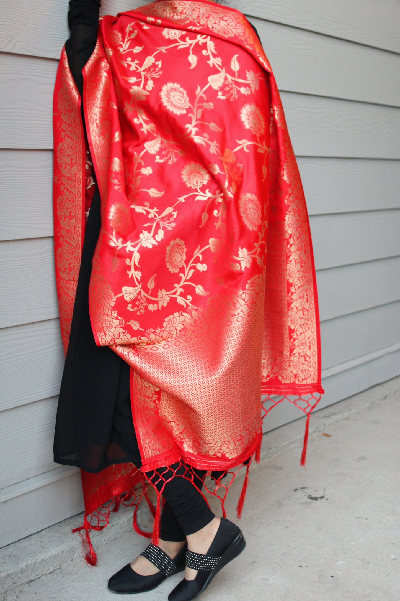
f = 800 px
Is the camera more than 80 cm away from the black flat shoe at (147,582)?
Yes

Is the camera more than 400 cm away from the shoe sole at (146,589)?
No

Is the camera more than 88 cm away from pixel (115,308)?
Yes

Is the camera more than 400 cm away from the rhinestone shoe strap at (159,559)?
No

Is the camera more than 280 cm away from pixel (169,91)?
No

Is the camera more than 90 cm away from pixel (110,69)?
Yes

